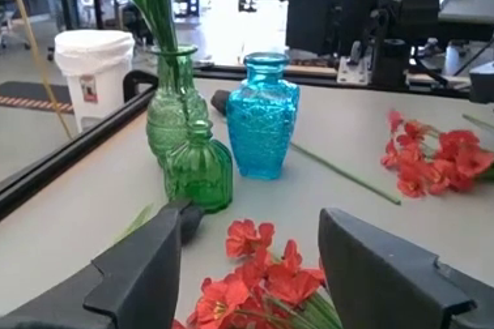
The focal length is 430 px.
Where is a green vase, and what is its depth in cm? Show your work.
Pixel: (197, 170)
Endpoints: (165, 166), (231, 166)
Span in pixels = 231 − 165 = 66 px
True span ≈ 6.4 cm
Distance = focal length × true span / span in pixels = 430 × 6.4 / 66 = 41.7 cm
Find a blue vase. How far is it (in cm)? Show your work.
Pixel: (262, 111)
Endpoints: (250, 177), (271, 53)
Span in pixels = √((271 − 250)² + (177 − 53)²) = 126 px
True span ≈ 13.3 cm
Distance = focal length × true span / span in pixels = 430 × 13.3 / 126 = 45.4 cm
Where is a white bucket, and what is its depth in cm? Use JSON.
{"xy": [93, 52], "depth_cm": 205.8}
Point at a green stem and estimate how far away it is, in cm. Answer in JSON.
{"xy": [299, 149], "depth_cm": 52.6}
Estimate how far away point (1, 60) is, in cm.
431.4
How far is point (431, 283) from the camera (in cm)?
6.6
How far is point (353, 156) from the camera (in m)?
0.510
